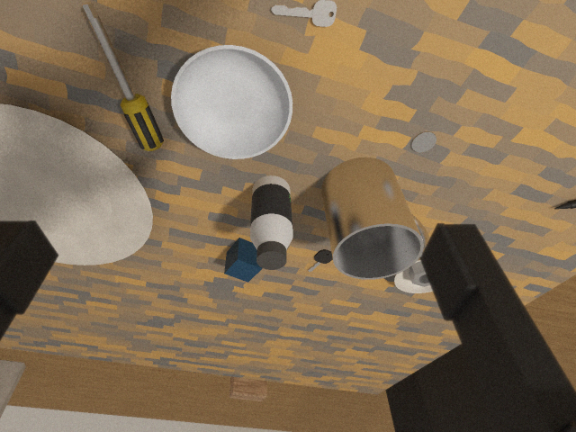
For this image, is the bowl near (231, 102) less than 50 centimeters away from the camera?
Yep.
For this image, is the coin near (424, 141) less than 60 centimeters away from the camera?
Yep.
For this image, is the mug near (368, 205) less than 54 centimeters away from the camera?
Yep.
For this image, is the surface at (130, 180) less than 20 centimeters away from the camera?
Nope.
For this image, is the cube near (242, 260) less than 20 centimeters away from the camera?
Nope.
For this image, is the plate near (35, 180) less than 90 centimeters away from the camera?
Yep.
